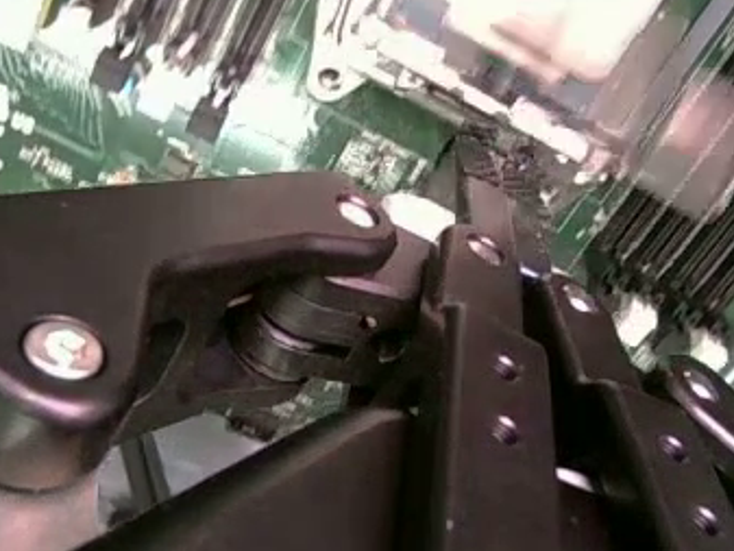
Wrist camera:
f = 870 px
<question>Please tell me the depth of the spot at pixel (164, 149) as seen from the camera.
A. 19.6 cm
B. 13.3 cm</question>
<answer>A. 19.6 cm</answer>
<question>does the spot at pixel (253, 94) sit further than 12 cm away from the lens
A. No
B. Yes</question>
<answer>B. Yes</answer>
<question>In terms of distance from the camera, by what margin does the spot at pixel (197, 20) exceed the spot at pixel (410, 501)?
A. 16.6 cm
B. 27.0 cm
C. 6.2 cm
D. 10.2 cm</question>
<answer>D. 10.2 cm</answer>
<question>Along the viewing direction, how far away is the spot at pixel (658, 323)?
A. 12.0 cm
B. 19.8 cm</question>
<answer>B. 19.8 cm</answer>
